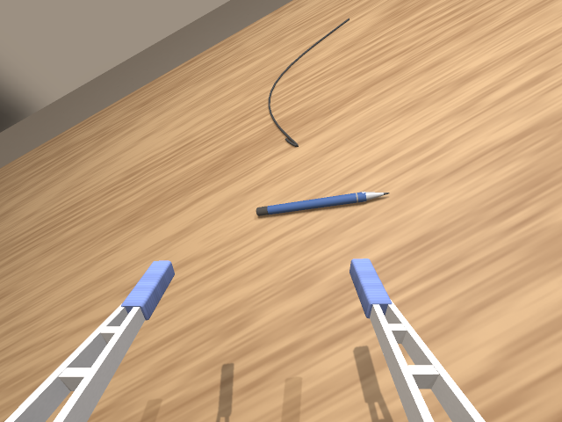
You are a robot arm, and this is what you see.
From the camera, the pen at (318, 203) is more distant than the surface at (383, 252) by 1.3 inches.
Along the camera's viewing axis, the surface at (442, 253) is 6.9 inches out.
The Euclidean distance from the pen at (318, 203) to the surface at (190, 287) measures 5.9 inches.
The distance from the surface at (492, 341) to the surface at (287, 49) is 19.1 inches.
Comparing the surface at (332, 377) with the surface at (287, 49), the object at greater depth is the surface at (287, 49).
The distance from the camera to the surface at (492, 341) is 5.6 inches.
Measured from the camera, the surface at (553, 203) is 6.7 inches away.
